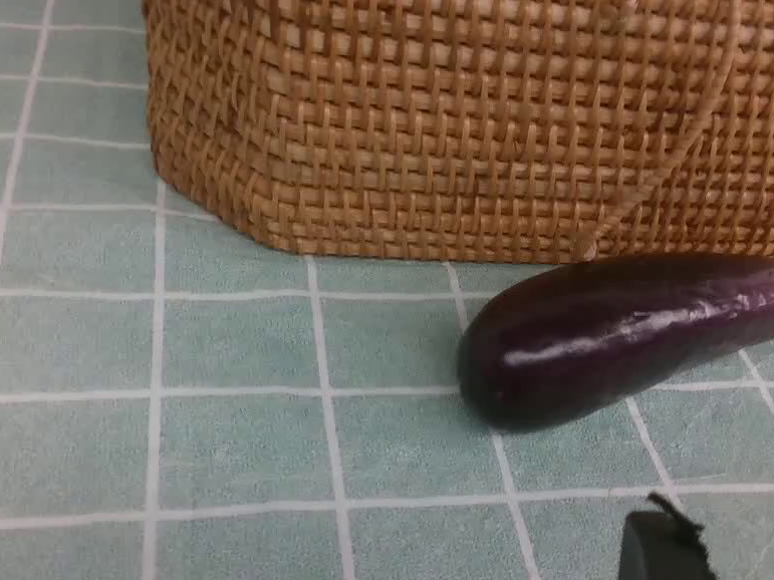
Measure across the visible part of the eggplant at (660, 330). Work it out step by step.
Physical span ~ 3.9 cm
Edge pixels: (634, 257), (676, 374)
Span in pixels = sqrt((676 - 634)**2 + (374 - 257)**2) = 124 px
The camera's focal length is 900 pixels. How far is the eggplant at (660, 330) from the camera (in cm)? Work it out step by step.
Depth = focal length * physical span / span in pixels = 900 * 3.9 / 124 = 28.3 cm
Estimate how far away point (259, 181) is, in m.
0.28
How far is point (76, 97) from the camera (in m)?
0.35
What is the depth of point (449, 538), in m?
0.24
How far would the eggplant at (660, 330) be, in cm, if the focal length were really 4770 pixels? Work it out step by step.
Depth = focal length * physical span / span in pixels = 4770 * 3.9 / 124 = 150.0 cm
